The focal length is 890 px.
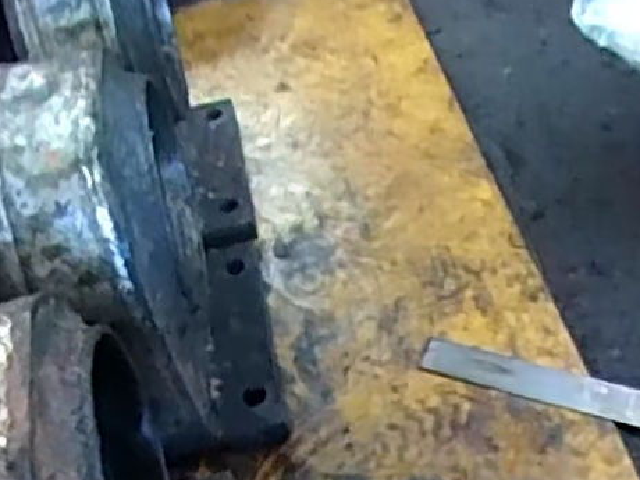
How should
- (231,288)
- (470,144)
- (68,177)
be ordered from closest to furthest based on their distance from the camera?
1. (68,177)
2. (231,288)
3. (470,144)

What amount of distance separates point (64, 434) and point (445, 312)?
453 mm

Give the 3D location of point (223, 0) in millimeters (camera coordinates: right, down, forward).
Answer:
(-134, -333, 1246)

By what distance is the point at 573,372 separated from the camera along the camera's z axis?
75.4 centimetres

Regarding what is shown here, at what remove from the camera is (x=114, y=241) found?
0.562 m

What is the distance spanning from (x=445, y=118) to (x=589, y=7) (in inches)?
8.56

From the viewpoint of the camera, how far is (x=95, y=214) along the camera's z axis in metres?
0.558

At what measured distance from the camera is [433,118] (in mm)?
1010

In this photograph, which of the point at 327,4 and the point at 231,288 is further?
the point at 327,4

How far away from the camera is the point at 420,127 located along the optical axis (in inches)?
39.49

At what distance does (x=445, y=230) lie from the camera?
2.938 feet

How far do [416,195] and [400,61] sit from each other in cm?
24.7

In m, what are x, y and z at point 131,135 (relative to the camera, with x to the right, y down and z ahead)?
(-0.121, -0.068, 0.587)

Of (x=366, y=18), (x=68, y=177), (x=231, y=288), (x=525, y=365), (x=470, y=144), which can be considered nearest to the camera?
(x=68, y=177)

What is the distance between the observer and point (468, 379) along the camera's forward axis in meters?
0.762

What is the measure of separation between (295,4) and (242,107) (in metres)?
0.225

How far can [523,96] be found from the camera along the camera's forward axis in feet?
3.357

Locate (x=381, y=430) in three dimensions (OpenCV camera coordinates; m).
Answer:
(0.052, 0.159, 0.741)

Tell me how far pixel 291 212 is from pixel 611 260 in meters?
0.330

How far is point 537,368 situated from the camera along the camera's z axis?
75.9 cm

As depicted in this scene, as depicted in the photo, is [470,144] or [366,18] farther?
[366,18]

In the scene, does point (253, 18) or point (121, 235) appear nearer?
point (121, 235)

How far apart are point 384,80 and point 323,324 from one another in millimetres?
381
